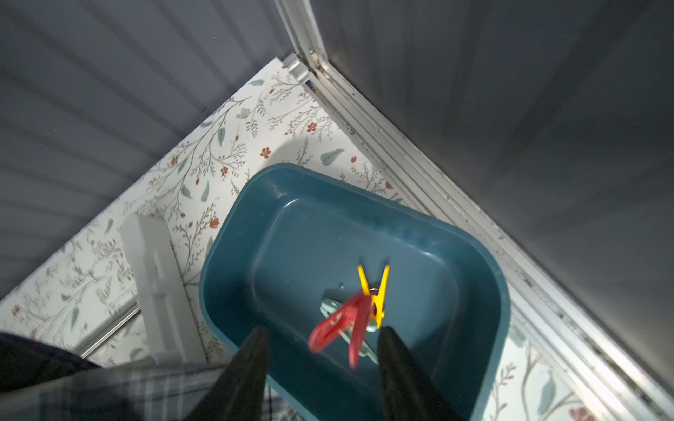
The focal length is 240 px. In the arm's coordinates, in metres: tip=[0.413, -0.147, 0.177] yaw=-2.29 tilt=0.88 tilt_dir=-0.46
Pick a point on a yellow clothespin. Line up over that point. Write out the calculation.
Yellow clothespin: at (377, 298)
Going straight down, the gripper lands at: (369, 323)
Gap right in the picture ≈ 0.006 m
Gap up in the picture ≈ 0.020 m
Picture right, in the arm's axes = (cos(yaw), sin(yaw)) = (cos(-2.29), sin(-2.29)) = (-0.659, -0.752)
Picture up, in the arm's axes = (-sin(yaw), cos(yaw)) = (0.752, -0.659)
Move = gap right × picture right + gap up × picture up = 0.006 × (-0.659, -0.752) + 0.020 × (0.752, -0.659) = (0.011, -0.018) m
Goal = tip + move = (0.413, -0.147) + (0.011, -0.018) = (0.424, -0.165) m
Length of the move = √(0.011² + (-0.018)²) = 0.021 m
Already lined up (within 0.02 m)? 0.021 ≥ 0.02, so no
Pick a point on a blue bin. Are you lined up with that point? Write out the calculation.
Blue bin: at (232, 219)
Going straight down, the gripper lands at: (369, 323)
Gap right in the picture ≈ -0.132 m
Gap up in the picture ≈ 0.090 m
Picture right, in the arm's axes = (cos(yaw), sin(yaw)) = (cos(-2.29), sin(-2.29)) = (-0.659, -0.752)
Picture up, in the arm's axes = (-sin(yaw), cos(yaw)) = (0.752, -0.659)
Move = gap right × picture right + gap up × picture up = -0.132 × (-0.659, -0.752) + 0.090 × (0.752, -0.659) = (0.155, 0.040) m
Goal = tip + move = (0.413, -0.147) + (0.155, 0.040) = (0.568, -0.107) m
Length of the move = √(0.155² + 0.040²) = 0.160 m
Lined up (within 0.02 m)? 0.160 ≥ 0.02, so no
